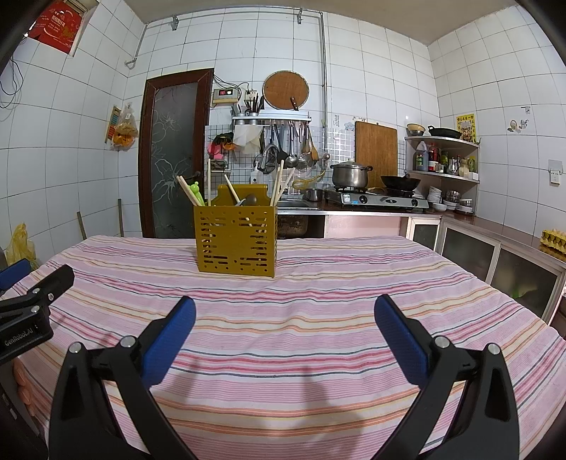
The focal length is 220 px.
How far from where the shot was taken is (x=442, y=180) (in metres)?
1.691

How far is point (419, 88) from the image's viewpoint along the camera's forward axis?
156.2cm

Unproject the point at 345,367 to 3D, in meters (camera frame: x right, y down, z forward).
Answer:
(0.063, 0.138, 0.185)

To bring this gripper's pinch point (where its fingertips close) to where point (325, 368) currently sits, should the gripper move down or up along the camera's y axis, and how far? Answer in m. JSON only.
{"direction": "down", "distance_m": 0.100}

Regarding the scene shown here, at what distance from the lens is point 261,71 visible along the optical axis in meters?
1.425

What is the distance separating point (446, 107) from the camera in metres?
1.507

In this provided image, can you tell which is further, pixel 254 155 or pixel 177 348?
pixel 254 155

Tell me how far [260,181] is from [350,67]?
1350 mm

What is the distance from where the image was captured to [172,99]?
1.418 meters

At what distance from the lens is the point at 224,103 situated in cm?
146.0

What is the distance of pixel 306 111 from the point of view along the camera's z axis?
61.01 inches

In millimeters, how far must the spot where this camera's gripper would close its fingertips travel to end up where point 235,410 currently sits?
121

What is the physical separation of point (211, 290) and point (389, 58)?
244.5 centimetres

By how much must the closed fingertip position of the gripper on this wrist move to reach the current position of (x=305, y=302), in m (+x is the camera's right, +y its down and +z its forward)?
(0.030, 0.066, 0.174)

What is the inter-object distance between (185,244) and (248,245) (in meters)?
0.247

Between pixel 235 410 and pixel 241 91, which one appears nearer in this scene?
pixel 235 410

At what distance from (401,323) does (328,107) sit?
1.841 metres

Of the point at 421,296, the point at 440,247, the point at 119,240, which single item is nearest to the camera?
the point at 421,296

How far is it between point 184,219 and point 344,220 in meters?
1.271

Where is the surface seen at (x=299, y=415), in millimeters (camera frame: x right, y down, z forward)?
(13, 151, 132)

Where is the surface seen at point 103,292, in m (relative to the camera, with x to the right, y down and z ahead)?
(-0.312, 0.105, 0.270)

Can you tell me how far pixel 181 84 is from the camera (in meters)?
1.378

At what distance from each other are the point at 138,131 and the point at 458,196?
2.885 meters

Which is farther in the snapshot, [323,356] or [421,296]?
[421,296]

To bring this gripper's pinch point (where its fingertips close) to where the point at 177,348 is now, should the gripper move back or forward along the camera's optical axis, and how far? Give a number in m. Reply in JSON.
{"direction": "back", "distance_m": 0.049}

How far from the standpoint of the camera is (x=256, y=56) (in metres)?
1.381

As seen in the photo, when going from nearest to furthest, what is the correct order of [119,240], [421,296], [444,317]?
1. [444,317]
2. [421,296]
3. [119,240]
